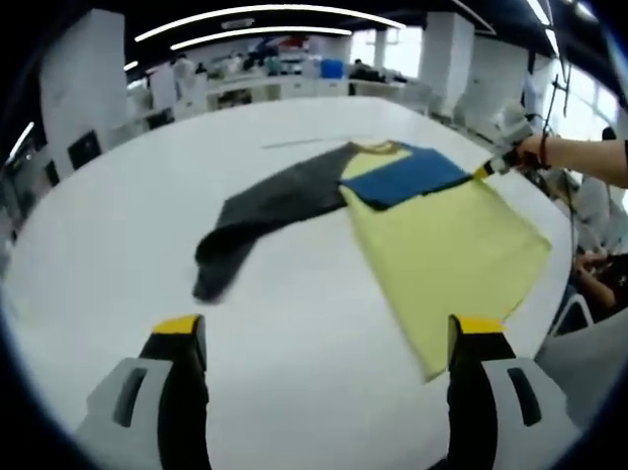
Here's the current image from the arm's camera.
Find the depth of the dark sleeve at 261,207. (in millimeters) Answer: Along the camera's viewing axis, the dark sleeve at 261,207 is 279 millimeters out.
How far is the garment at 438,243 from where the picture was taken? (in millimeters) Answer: The estimated depth of the garment at 438,243 from the camera is 240 millimeters.
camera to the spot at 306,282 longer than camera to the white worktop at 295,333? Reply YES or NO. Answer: YES
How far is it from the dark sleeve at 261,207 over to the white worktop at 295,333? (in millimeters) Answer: The white worktop at 295,333 lies at a distance from the dark sleeve at 261,207 of about 170 millimeters.
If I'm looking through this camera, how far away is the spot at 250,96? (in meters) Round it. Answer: The z-distance from the camera to the spot at 250,96 is 3.85 meters.
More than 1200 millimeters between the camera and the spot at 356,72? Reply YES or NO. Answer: YES
